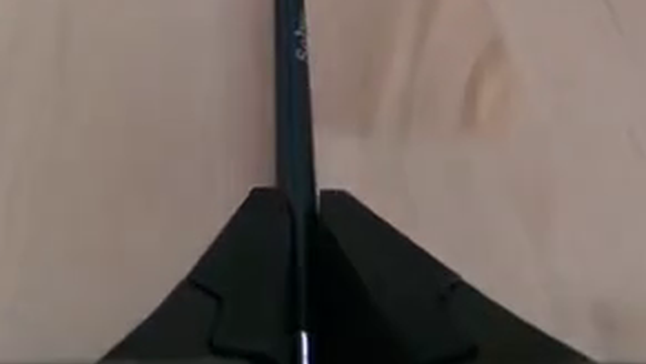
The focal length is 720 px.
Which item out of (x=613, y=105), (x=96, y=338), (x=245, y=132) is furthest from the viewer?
(x=613, y=105)

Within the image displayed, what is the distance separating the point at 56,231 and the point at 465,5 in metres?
0.102

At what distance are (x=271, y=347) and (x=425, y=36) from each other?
10.7cm

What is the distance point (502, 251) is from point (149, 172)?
0.064 metres

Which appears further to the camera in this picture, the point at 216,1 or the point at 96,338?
the point at 216,1

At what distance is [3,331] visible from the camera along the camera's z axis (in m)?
0.109

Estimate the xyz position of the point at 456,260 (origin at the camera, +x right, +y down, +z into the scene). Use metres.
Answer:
(0.022, 0.013, 0.130)

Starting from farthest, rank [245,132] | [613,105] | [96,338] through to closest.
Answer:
[613,105], [245,132], [96,338]

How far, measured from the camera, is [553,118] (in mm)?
151

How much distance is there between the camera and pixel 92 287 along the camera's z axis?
0.115 meters

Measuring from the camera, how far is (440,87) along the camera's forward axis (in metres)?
0.150

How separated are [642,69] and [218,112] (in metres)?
0.094

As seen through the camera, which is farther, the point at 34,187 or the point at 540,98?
the point at 540,98

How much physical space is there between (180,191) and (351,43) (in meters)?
0.051

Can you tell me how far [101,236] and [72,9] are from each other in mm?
53

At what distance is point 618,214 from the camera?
0.141 metres

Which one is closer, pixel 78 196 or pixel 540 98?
pixel 78 196

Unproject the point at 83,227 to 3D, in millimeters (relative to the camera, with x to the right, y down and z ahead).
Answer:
(-41, 8, 120)

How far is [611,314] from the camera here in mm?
130

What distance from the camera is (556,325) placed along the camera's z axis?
0.127 metres

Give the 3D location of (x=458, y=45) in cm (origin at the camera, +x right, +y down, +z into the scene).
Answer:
(2.9, -3.0, 15.7)

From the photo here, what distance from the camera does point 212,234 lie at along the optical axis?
0.406ft

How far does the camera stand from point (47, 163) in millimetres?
124
